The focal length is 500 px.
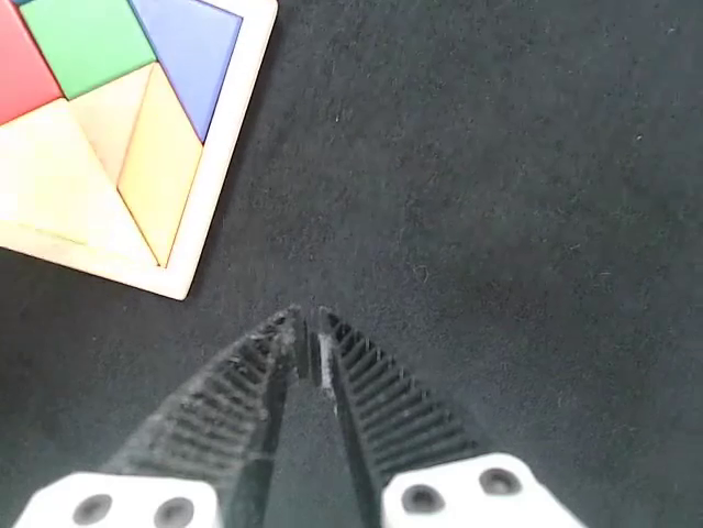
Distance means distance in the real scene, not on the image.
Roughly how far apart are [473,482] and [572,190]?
17.4 cm

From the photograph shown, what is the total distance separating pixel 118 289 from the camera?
201 millimetres

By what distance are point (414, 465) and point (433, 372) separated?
0.142 metres

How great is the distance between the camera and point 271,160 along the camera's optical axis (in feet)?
0.662

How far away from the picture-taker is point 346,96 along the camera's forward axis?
7.97 inches

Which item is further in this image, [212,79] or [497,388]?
[497,388]

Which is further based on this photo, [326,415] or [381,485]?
[326,415]

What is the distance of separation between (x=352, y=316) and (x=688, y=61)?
7.27 inches

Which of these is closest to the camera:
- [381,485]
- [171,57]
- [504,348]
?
[381,485]

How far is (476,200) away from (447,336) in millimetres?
60

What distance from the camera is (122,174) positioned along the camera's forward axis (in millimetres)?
194

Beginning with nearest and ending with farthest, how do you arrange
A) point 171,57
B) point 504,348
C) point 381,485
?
point 381,485 < point 171,57 < point 504,348

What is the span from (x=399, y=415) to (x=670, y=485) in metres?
0.223

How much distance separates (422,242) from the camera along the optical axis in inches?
8.37

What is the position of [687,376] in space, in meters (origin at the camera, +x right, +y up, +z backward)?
(0.161, -0.056, -0.235)

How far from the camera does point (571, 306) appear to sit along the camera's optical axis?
0.733ft

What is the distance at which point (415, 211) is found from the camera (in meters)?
0.211

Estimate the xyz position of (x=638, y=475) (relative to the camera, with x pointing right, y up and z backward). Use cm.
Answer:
(14.0, -10.4, -23.7)

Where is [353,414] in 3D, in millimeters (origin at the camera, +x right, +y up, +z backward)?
(2, -30, -94)

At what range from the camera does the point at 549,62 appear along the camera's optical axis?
0.211m

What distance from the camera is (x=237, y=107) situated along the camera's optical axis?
0.197 m

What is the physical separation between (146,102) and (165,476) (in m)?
0.155

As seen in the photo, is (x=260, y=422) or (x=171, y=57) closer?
(x=260, y=422)
